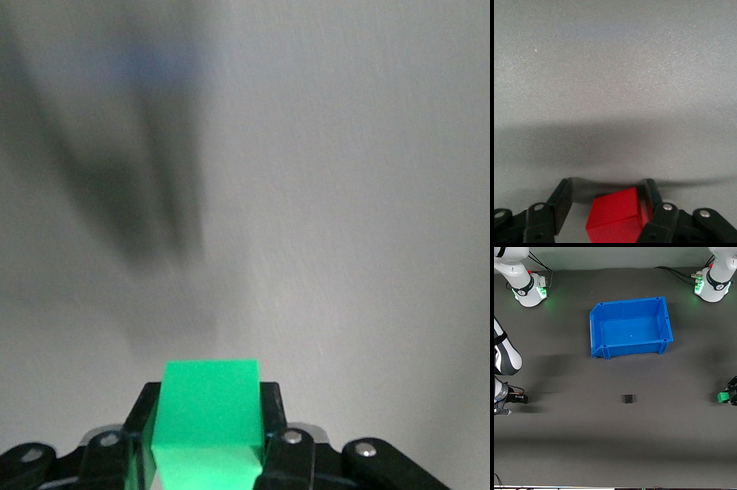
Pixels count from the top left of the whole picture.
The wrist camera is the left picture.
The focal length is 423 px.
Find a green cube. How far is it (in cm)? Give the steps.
Location: (209, 425)
Edge pixels: (153, 430), (263, 430)
Size in the image = 263 - 153 = 110 px
Real size ~ 3.4 cm
Distance from the camera = focal length * real size / size in the image = 423 * 3.4 / 110 = 13.1 cm
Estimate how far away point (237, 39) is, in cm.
14.3
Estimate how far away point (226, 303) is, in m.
0.213
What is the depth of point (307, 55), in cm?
14.9
